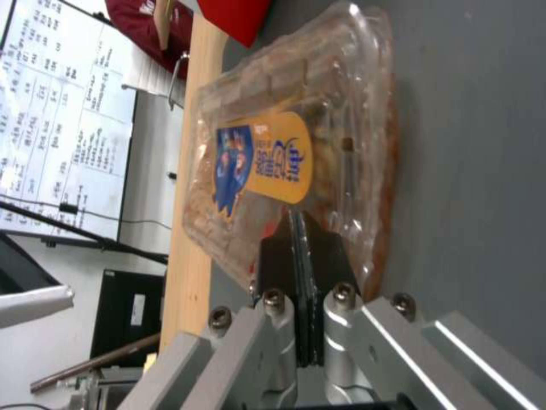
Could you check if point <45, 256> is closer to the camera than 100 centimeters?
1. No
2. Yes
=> 1.
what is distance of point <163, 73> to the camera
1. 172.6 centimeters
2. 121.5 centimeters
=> 1.
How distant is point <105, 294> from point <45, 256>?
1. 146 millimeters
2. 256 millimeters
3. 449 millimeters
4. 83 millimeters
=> 3.
